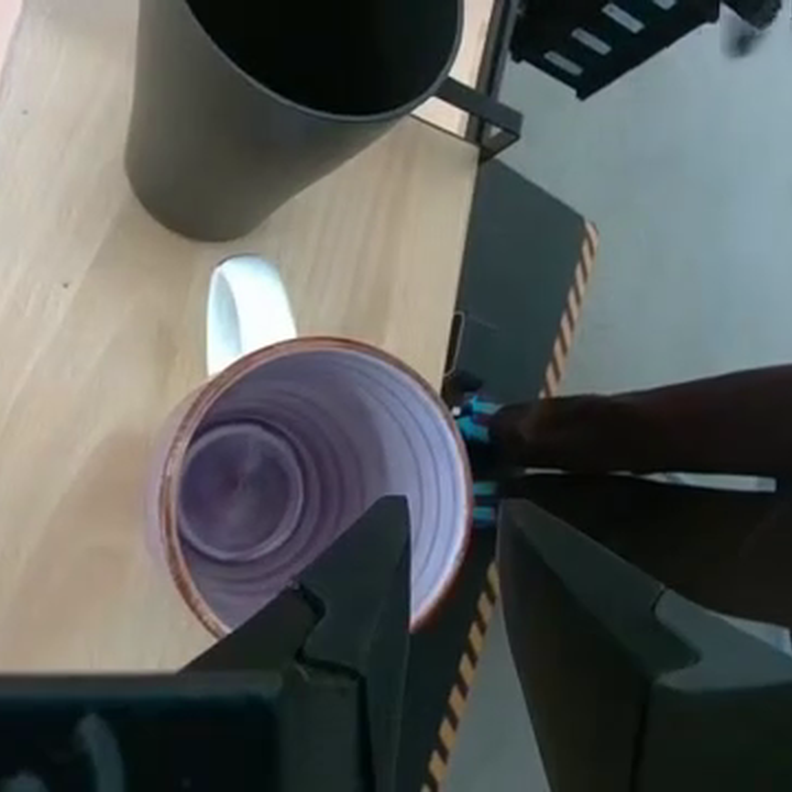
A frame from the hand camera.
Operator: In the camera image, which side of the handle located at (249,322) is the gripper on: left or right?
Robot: right
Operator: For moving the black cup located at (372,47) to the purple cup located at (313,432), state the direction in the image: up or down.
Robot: down
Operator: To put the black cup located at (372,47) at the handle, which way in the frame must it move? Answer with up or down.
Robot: down
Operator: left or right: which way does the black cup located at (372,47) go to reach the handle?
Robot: left
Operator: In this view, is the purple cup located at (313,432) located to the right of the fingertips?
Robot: no
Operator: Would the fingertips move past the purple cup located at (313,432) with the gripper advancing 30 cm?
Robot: yes
